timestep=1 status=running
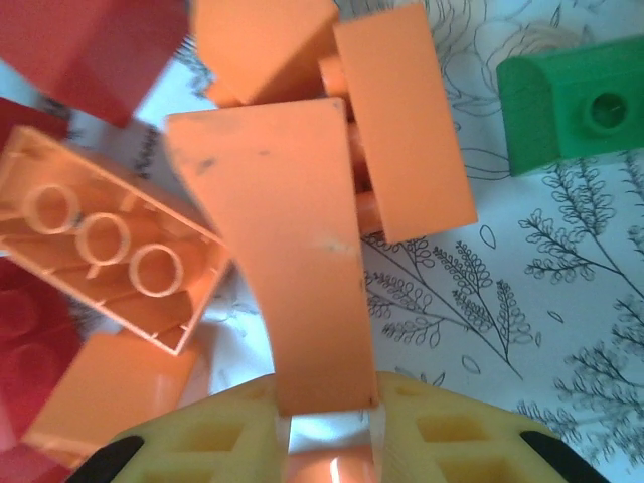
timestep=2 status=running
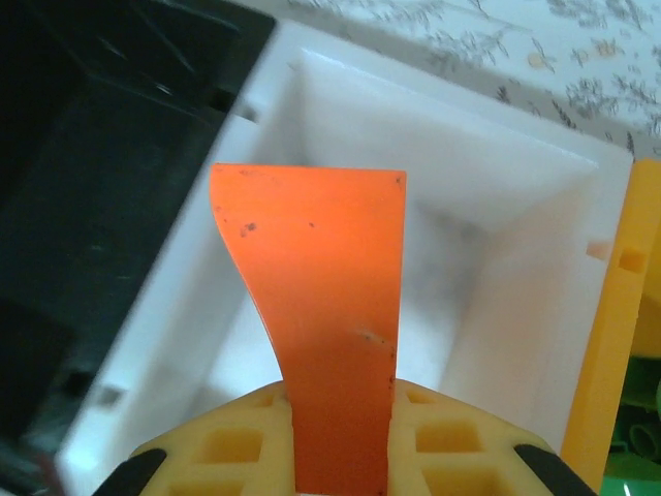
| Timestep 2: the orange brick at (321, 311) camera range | 3 inches. |
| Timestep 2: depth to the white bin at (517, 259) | 6 inches. |
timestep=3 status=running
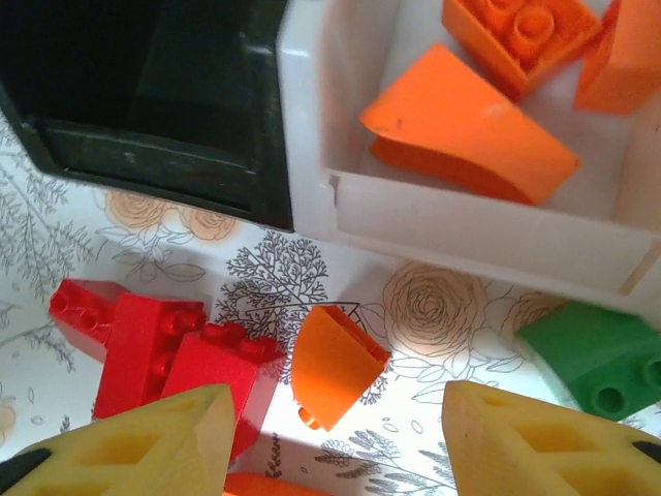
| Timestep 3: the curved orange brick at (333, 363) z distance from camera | 5 inches. |
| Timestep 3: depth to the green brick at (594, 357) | 5 inches. |
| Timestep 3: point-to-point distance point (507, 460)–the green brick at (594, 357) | 3 inches. |
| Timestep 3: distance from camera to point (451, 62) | 5 inches. |
